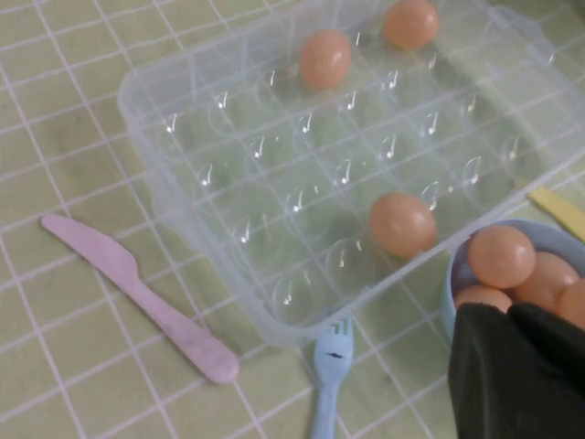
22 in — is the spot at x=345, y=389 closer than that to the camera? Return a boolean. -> True
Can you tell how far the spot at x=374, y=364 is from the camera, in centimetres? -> About 38.3 cm.
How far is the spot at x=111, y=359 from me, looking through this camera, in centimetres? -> About 36.6 cm.
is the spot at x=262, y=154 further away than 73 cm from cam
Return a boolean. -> False
